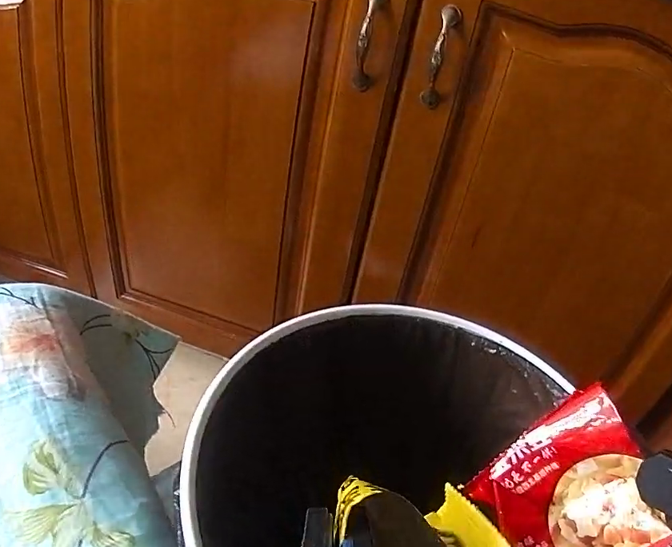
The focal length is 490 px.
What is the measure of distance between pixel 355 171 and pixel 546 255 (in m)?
0.232

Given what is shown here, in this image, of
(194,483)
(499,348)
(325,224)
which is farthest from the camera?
(325,224)

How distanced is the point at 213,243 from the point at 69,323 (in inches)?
15.69

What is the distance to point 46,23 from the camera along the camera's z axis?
0.530 meters

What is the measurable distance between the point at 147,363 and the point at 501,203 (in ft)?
1.272

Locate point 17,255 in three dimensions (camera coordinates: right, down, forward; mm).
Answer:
(-614, -70, 821)

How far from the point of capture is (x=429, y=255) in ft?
1.901

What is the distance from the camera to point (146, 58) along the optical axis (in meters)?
0.533

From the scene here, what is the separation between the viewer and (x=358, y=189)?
21.73 inches

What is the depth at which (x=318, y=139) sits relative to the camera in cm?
53.5

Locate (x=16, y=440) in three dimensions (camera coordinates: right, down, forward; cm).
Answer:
(-14.2, 6.5, 17.5)

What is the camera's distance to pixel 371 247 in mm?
595

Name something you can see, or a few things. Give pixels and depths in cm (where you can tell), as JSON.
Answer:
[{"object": "wooden cabinets", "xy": [230, 110], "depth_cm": 54.5}, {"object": "bin", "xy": [210, 407], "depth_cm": 17.2}, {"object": "yellow wrapper", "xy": [466, 536]}]

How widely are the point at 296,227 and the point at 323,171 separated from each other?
88mm

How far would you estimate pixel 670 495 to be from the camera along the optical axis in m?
0.118

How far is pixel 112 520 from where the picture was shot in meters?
0.159

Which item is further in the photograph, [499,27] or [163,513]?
[499,27]

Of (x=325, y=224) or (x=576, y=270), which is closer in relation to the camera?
(x=576, y=270)
